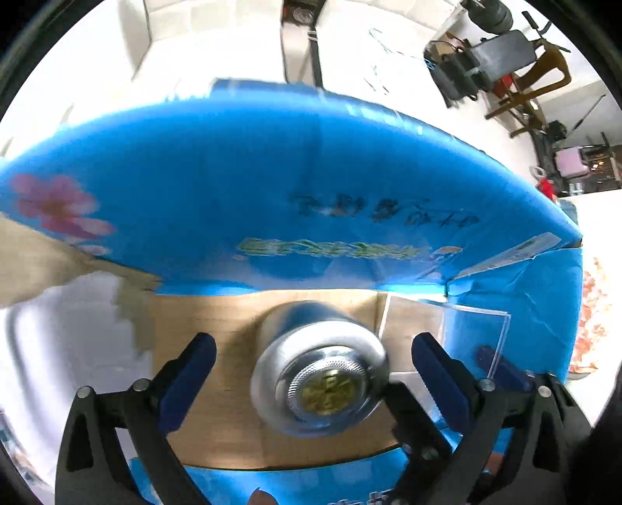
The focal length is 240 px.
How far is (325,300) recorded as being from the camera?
176 millimetres

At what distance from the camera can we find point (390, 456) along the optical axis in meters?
0.166

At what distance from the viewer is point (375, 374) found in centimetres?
11.9

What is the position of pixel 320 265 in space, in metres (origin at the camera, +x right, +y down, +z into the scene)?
(0.004, 0.000, 0.133)

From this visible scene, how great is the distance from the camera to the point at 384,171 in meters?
0.070

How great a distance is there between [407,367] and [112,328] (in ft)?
0.812

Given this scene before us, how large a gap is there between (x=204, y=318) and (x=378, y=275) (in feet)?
0.415

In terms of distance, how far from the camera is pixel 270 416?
0.107 metres

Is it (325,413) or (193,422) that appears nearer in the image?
(325,413)

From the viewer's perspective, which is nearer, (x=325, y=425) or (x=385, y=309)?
(x=325, y=425)

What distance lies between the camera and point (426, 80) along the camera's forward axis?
562 mm

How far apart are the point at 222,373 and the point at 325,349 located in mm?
101

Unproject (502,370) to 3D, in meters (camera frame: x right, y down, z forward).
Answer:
(0.143, 0.080, 0.124)

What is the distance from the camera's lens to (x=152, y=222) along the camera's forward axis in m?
0.082

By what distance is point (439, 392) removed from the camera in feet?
0.267

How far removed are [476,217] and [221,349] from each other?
0.182m

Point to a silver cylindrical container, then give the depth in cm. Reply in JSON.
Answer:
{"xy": [322, 373], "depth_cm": 10.8}

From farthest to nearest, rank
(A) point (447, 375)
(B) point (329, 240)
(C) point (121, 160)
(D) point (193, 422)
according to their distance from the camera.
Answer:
(D) point (193, 422) > (B) point (329, 240) > (A) point (447, 375) > (C) point (121, 160)

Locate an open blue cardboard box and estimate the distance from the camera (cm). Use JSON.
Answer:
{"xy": [271, 186], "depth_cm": 7.4}
